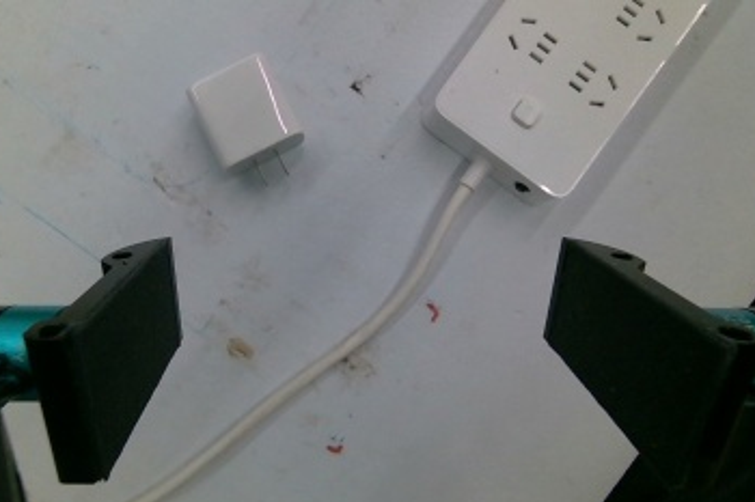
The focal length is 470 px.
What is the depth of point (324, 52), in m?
0.27
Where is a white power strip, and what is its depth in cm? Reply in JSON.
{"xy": [564, 72], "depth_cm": 23.9}
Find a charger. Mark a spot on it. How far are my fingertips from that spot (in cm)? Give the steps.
Where the fingertips would meet: pixel (361, 289), depth ≈ 11.4 cm
Charger: pixel (253, 128), depth ≈ 23.9 cm
Ahead = object depth - fingertip depth = 23.9 - 11.4 = 12.5 cm
Right of the fingertips ≈ -4.5 cm
Down from the fingertips ≈ -7.4 cm
Total distance = sqrt(ahead^2 + right^2 + down^2) = sqrt(12.5^2 + (-4.5)^2 + (-7.4)^2) = 15.2 cm
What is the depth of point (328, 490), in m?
0.27
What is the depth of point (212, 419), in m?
0.27
